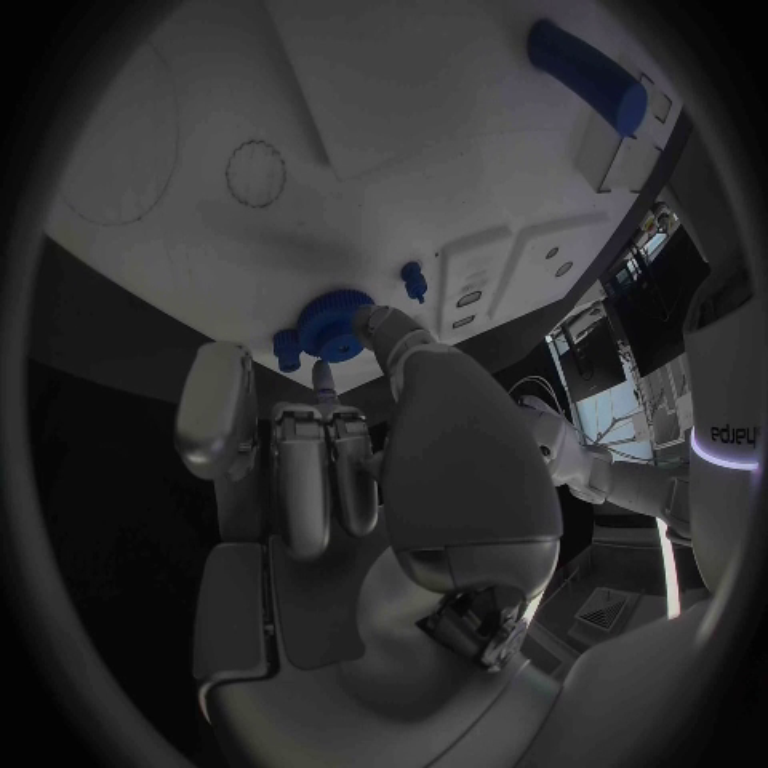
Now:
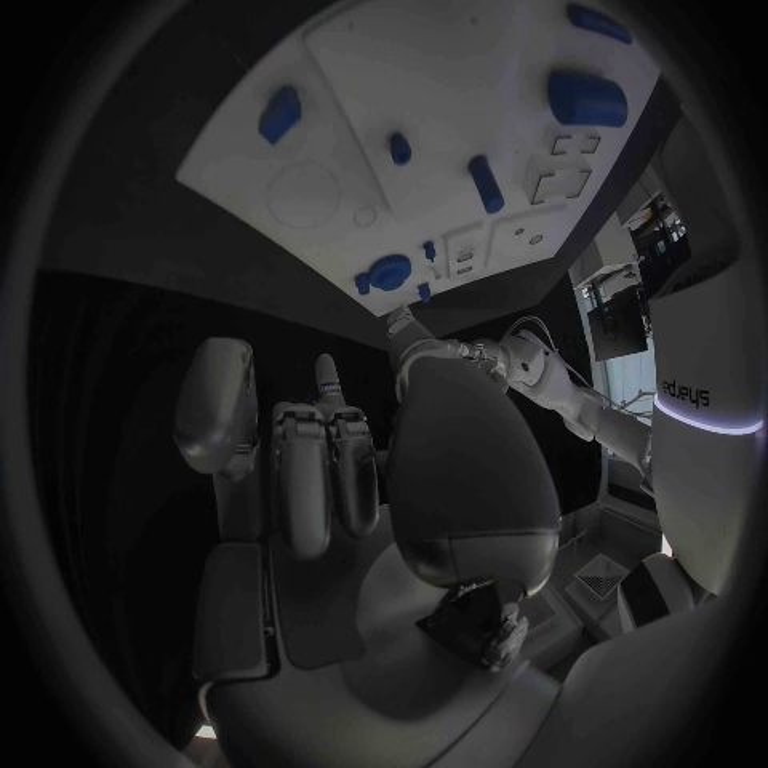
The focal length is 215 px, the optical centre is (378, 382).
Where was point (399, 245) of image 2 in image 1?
[355, 269]
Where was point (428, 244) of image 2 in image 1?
[410, 267]
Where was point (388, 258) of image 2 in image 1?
[333, 297]
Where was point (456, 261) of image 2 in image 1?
[456, 305]
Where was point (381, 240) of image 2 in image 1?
[316, 254]
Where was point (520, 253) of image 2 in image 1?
[537, 292]
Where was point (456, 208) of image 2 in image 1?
[475, 187]
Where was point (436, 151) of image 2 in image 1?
out of view
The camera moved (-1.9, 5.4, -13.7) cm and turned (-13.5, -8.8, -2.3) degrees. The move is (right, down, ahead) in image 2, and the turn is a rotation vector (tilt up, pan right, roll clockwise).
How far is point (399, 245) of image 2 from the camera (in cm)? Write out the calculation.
Match in image 1: (355, 269)
Lens distortion: too large to triangulate
Depth by eye ~ 24.4 cm
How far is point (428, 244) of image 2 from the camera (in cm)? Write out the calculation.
Match in image 1: (410, 267)
Lens distortion: too large to triangulate
Depth by eye ~ 24.5 cm
